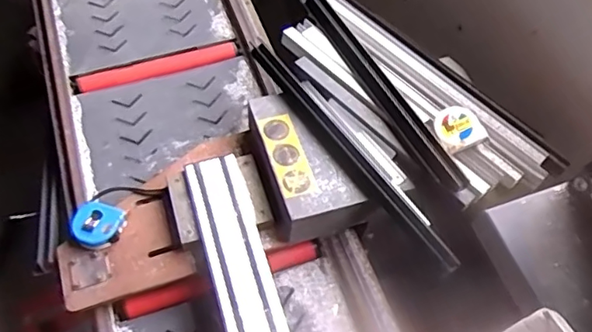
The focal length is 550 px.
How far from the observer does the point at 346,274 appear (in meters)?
0.839

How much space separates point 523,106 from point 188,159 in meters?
0.763

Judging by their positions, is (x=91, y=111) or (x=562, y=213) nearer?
(x=562, y=213)

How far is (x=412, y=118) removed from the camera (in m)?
0.862

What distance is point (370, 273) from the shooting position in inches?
33.74

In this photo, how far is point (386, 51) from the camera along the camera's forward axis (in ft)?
3.109

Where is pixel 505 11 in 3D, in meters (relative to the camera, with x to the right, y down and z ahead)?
(0.432, -0.320, 1.144)

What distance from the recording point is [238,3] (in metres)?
1.141

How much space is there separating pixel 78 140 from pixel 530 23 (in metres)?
0.912

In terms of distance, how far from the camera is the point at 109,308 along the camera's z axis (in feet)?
2.599

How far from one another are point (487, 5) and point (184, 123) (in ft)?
2.189

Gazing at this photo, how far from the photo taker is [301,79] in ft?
2.934

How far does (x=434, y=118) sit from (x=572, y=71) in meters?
0.521

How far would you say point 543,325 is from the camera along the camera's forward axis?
0.304 metres

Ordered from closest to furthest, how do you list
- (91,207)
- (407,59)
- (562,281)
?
(562,281) → (91,207) → (407,59)

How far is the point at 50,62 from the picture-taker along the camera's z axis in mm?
1017

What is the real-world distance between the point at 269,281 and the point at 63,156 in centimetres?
44.4

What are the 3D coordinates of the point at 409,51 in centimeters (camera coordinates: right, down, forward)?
(19.2, -19.4, 93.7)

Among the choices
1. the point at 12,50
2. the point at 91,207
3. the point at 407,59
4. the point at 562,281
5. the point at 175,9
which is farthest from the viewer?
the point at 12,50

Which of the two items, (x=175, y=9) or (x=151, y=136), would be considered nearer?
(x=151, y=136)

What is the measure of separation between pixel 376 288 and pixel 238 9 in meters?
0.629

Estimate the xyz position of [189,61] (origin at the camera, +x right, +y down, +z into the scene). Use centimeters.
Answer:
(-20.7, -20.2, 107.1)

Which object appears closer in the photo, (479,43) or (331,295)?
(331,295)
